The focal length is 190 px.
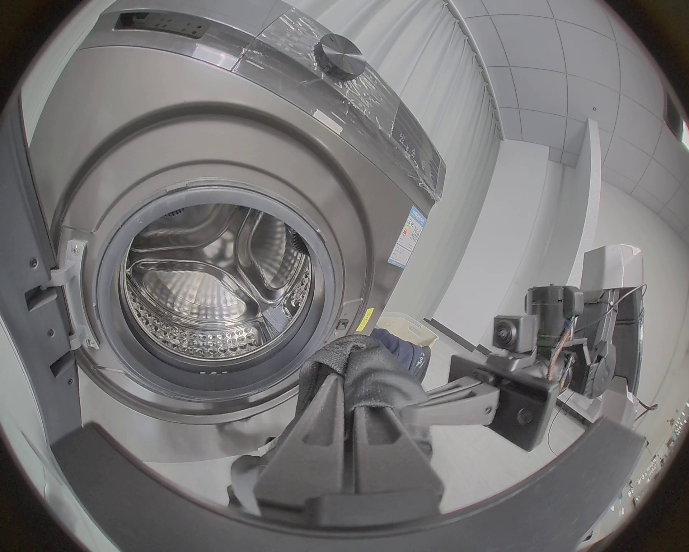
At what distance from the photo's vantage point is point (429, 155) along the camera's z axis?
0.278 metres

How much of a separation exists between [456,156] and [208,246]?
1.745 meters

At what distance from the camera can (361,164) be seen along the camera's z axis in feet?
0.702

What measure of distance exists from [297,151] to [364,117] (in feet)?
0.300

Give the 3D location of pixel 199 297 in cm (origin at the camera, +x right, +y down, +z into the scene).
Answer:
(-38.4, 5.7, 41.5)

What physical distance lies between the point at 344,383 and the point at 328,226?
0.206 m

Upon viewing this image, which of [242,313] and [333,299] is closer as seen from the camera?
[333,299]

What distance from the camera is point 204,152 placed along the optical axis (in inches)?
5.01

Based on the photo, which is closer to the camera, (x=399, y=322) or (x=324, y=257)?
(x=324, y=257)

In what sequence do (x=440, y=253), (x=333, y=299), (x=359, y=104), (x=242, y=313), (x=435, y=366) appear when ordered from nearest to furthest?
(x=359, y=104), (x=333, y=299), (x=242, y=313), (x=435, y=366), (x=440, y=253)

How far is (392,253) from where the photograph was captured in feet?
1.076

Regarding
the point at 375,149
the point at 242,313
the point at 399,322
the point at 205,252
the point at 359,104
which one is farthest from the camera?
the point at 399,322

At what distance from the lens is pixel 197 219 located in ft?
1.151

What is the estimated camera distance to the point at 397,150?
0.226 m

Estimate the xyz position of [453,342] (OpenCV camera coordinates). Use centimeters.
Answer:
(133.7, 82.2, 200.1)

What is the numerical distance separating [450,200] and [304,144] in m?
1.629

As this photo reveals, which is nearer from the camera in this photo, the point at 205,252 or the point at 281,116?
the point at 281,116

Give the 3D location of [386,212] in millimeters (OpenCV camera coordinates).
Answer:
(65, -97, 277)

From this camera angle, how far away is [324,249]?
245 millimetres

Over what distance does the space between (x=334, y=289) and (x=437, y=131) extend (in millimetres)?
1367

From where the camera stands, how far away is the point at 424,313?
2.094 metres

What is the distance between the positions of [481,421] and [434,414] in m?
0.041

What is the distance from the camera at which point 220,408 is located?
25.2cm
